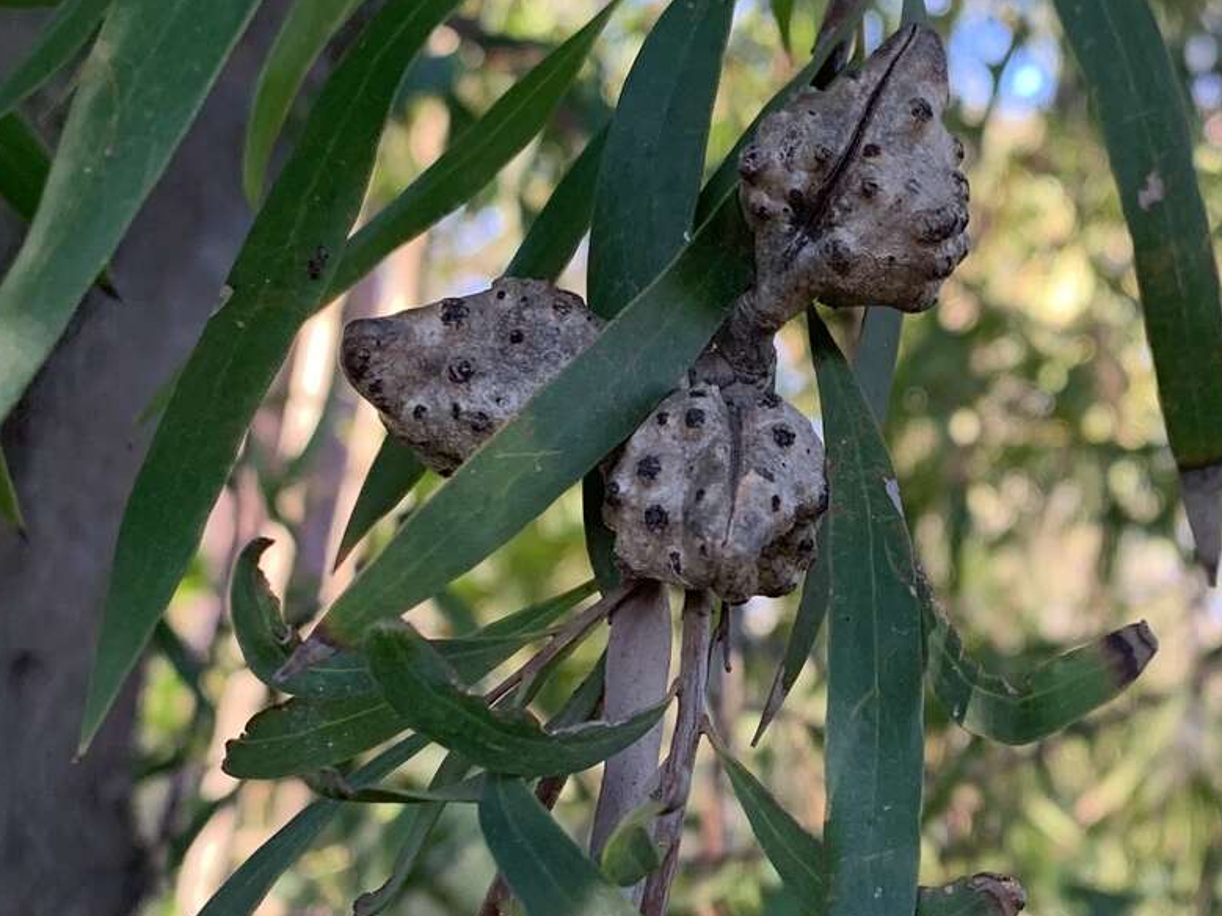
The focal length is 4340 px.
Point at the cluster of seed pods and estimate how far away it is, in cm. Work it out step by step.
Position in the image: (728, 413)
Endpoints: (444, 471), (959, 149)
Size in pixels = sqrt((959 - 444)**2 + (471 - 149)**2) = 607 px
Real size ~ 5.7 cm
Depth = focal length * real size / size in pixels = 4340 * 5.7 / 607 = 40.8 cm
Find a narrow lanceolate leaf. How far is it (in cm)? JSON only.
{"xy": [863, 785], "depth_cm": 39.1}
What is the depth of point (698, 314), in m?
0.407
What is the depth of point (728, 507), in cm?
39.6
